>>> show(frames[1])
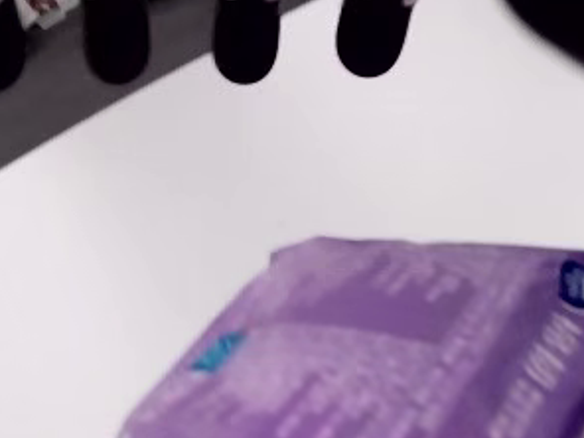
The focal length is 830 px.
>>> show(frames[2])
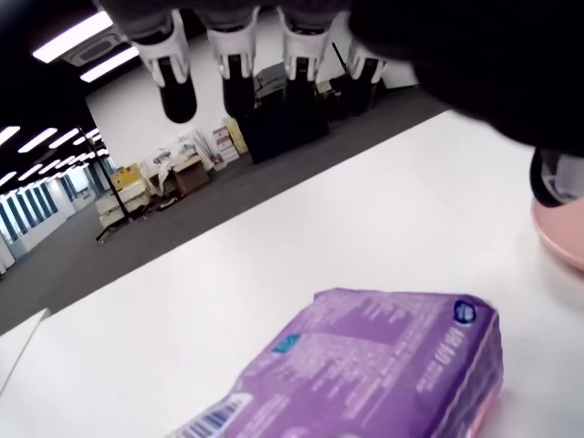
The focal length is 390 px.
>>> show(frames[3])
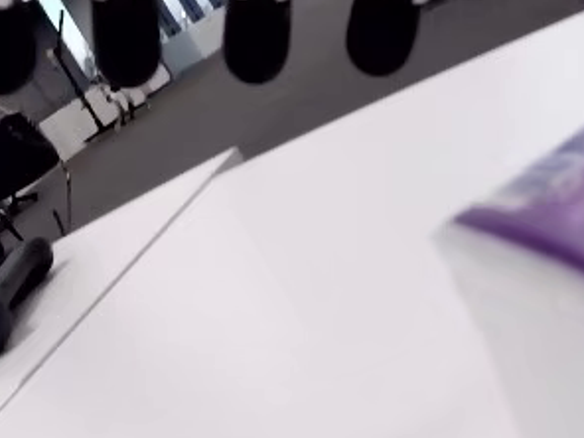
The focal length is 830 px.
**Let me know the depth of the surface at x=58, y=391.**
The camera is 43.6 centimetres from the surface at x=58, y=391.

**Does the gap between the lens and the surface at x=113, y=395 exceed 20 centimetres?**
yep

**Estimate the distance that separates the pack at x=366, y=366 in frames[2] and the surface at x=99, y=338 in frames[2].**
Roughly 41.2 centimetres in a straight line.

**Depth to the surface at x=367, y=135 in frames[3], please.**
The depth is 57.2 centimetres.

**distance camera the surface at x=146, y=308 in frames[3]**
Roughly 48.4 centimetres.

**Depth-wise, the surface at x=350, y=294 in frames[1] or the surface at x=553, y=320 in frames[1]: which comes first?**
Should be the surface at x=553, y=320 in frames[1].

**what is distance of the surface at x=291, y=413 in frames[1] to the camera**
Its depth is about 13.3 centimetres.

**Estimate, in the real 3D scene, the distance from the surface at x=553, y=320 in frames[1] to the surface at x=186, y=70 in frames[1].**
Straight line: 55.6 centimetres.

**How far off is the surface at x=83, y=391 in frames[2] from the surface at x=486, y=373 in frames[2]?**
36.3 centimetres or so.

